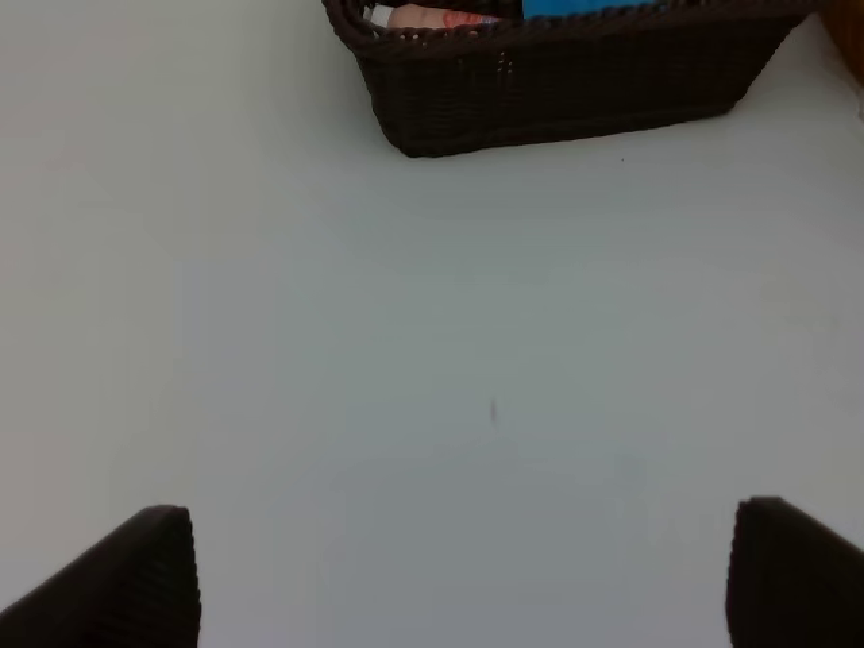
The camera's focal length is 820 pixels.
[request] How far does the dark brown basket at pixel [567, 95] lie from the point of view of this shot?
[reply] It's about 37.4 centimeters away.
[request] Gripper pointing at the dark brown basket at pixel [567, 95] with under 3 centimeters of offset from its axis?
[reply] No
